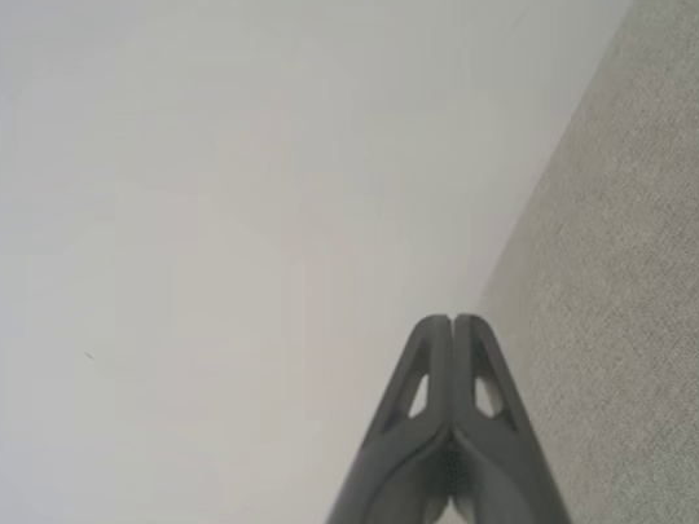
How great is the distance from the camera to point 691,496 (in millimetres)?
194

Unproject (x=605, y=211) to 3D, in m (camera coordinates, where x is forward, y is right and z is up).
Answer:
(0.293, 0.122, 0.024)

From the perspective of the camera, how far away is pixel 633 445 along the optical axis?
227mm

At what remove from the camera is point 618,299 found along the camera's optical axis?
0.261 m

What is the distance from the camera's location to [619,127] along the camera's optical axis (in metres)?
0.303

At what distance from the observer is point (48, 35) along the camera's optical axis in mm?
485

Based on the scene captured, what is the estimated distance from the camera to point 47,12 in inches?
18.80

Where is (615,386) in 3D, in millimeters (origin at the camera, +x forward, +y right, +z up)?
(247, 106, -50)

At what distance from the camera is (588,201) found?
31.4cm

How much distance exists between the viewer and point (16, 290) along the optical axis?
594mm

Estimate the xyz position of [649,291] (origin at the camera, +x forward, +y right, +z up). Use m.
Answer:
(0.241, 0.118, -0.012)

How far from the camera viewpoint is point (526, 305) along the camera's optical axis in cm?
35.7
